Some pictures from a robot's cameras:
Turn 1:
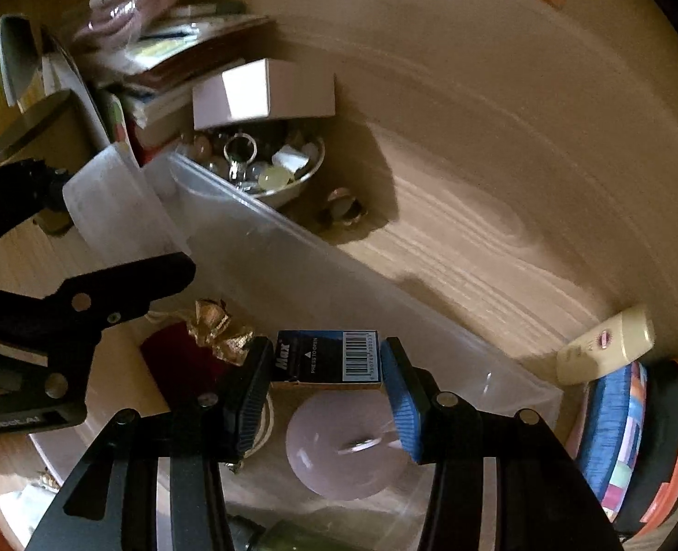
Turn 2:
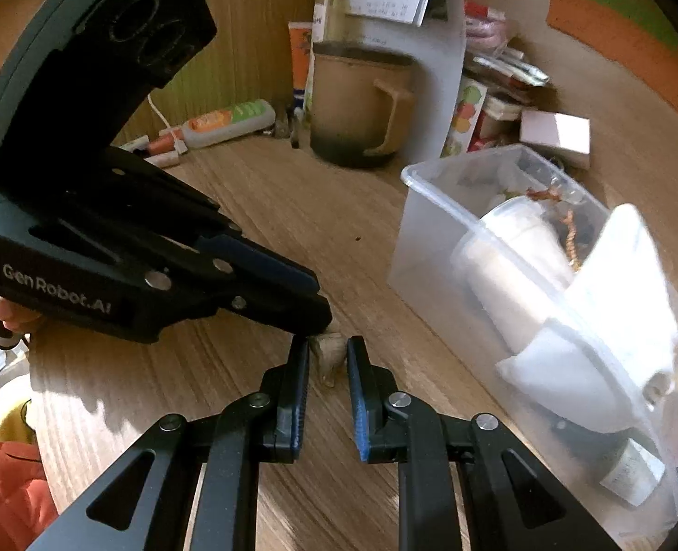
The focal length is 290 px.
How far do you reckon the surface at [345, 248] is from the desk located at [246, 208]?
8.1 cm
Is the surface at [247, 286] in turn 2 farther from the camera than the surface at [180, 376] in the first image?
no
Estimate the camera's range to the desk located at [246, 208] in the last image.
20.0 cm
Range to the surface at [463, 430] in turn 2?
6.9 cm
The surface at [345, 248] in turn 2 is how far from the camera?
18.3 cm
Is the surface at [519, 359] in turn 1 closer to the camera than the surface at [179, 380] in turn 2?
no
